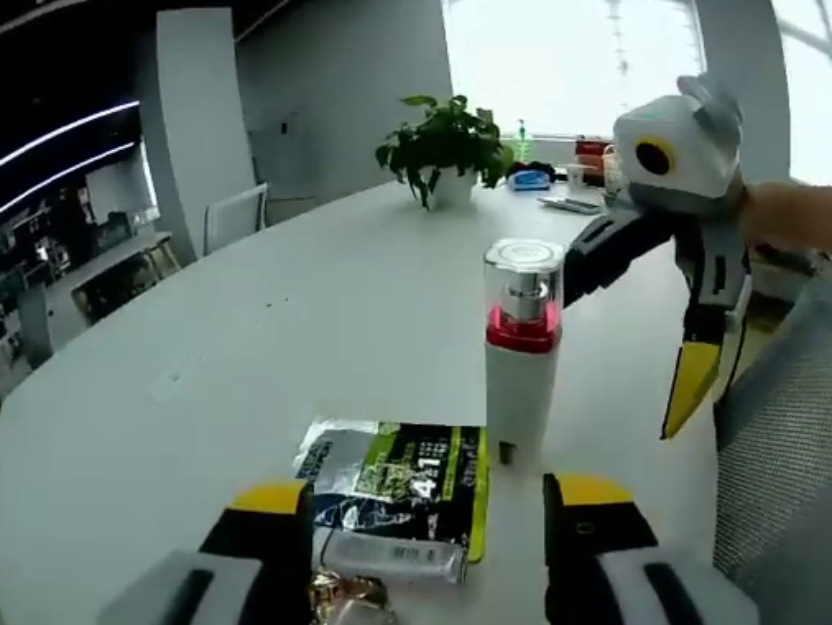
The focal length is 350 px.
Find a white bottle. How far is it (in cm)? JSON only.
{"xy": [523, 270], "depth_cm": 15.3}
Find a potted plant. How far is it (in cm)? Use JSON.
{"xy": [439, 155], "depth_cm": 82.8}
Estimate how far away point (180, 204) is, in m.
2.032
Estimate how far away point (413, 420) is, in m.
0.295
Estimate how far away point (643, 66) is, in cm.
144.4
